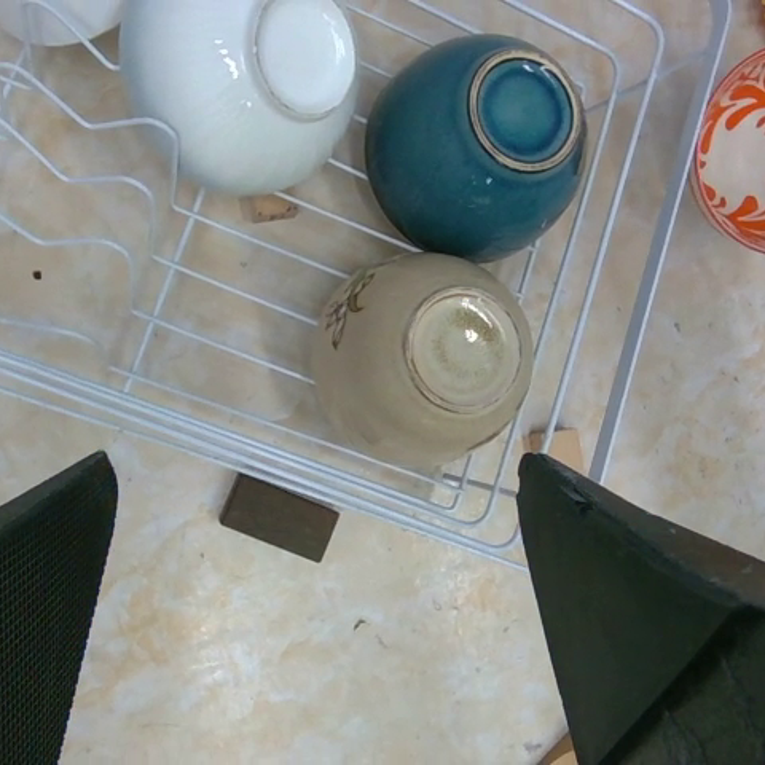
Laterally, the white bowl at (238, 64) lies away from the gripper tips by 3 cm to the left.
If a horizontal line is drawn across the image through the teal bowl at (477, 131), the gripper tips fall below it.
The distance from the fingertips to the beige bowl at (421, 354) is 18 cm.
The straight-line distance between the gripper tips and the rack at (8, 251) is 29 cm.
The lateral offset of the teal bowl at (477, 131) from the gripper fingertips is 8 cm to the right.
